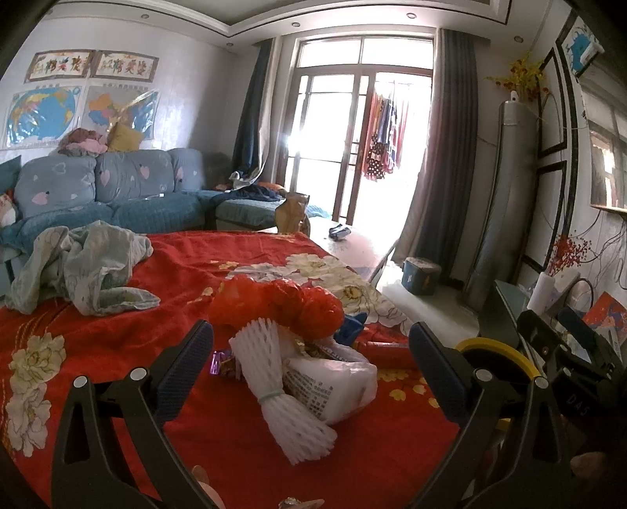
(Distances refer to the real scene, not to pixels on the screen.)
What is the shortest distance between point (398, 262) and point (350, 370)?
2.102 meters

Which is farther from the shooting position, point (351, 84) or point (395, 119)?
point (395, 119)

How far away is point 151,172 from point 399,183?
2.867m

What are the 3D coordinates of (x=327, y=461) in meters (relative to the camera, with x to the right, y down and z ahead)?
(0.013, 0.178, 0.153)

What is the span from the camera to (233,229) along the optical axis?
6.496 ft

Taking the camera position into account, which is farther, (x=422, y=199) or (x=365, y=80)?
(x=365, y=80)

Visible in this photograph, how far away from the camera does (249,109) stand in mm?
2443

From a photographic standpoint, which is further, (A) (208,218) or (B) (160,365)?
(A) (208,218)

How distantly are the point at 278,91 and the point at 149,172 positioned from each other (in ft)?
5.888

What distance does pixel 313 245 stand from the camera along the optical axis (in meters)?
0.718

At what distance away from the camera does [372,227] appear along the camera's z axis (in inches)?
111.13

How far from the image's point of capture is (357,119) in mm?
2313

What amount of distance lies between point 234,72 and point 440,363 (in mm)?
3975

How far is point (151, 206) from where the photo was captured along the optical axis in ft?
5.344

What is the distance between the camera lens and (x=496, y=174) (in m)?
1.411

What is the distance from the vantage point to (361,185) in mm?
2586

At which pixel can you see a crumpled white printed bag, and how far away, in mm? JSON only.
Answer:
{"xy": [332, 381], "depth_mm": 187}

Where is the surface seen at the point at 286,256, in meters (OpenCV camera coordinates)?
(-0.065, -0.002, 0.609)
